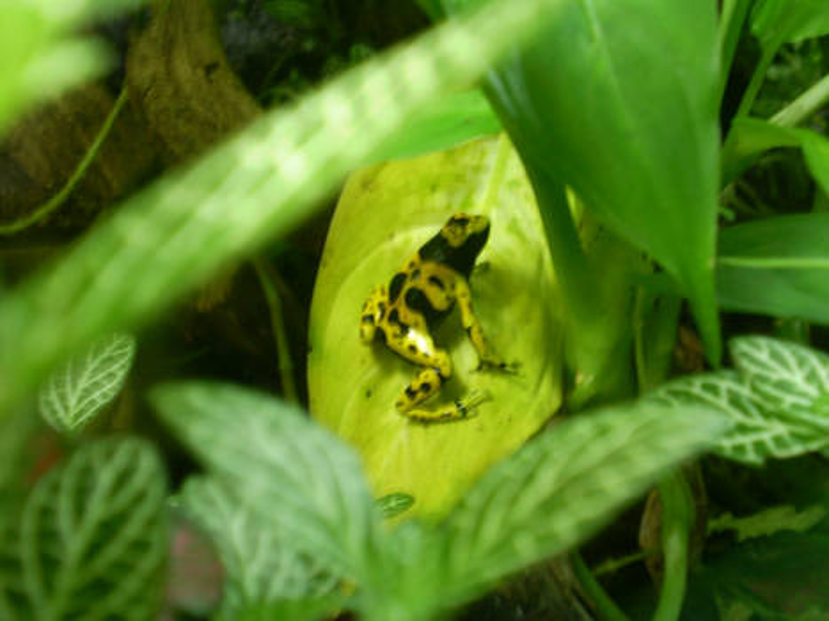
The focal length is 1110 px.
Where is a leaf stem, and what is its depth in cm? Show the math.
Position in the image: (277, 327)
Opposite edges: (263, 259), (293, 401)
Apparent size = sqrt((293 - 263)^2 + (401 - 259)^2) = 145 px
Physical size ≈ 2.9 cm
Distance = focal length * physical size / apparent size = 1110 * 2.9 / 145 = 22.2 cm
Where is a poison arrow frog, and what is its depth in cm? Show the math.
Position in the image: (426, 309)
Opposite edges: (416, 419), (453, 215)
Apparent size = sqrt((453 - 416)^2 + (419 - 215)^2) = 207 px
Physical size ≈ 3.9 cm
Distance = focal length * physical size / apparent size = 1110 * 3.9 / 207 = 20.9 cm
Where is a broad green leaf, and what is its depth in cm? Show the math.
Position in the image: (497, 300)
Opposite edges: (419, 513), (451, 151)
Apparent size = sqrt((451 - 419)^2 + (513 - 151)^2) = 363 px
Physical size ≈ 6.4 cm
Distance = focal length * physical size / apparent size = 1110 * 6.4 / 363 = 19.6 cm
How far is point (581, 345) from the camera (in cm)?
17.9
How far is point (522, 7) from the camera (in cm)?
10.2
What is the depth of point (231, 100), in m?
0.219
